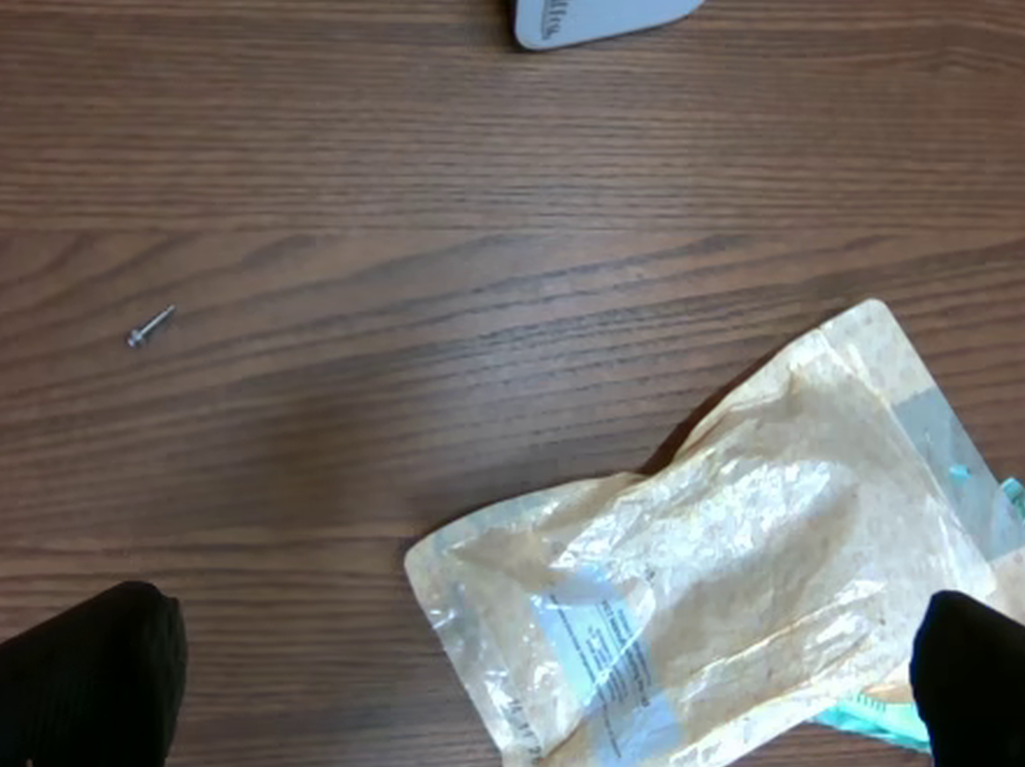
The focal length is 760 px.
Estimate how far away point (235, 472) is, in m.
0.300
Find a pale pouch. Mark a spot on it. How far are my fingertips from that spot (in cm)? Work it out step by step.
Where the fingertips would meet: at (534, 627), depth ≈ 9.5 cm
Pale pouch: at (665, 610), depth ≈ 29.3 cm
Forward = object depth - fingertip depth = 29.3 - 9.5 = 19.8 cm
Right of the fingertips ≈ 4.9 cm
Down from the fingertips ≈ 6.4 cm
Distance = √(forward² + right² + down²) = √(19.8² + 4.9² + 6.4²) = 21.4 cm
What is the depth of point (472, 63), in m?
0.323
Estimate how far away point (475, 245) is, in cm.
31.9
